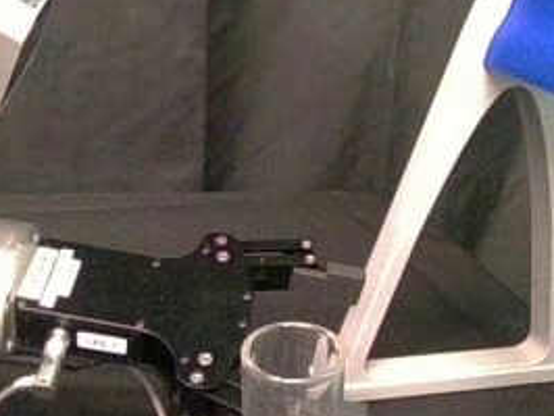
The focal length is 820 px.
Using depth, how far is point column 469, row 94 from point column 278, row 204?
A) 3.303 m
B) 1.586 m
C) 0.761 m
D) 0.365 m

D

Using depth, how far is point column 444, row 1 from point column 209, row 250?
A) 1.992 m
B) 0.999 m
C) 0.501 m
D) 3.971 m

C

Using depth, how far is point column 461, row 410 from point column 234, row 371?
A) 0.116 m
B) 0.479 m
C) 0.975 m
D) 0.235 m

D

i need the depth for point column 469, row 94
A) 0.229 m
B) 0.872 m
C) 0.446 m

C

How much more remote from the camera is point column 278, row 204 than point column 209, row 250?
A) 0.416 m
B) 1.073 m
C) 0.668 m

A

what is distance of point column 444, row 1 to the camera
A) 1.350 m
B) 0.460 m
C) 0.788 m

C

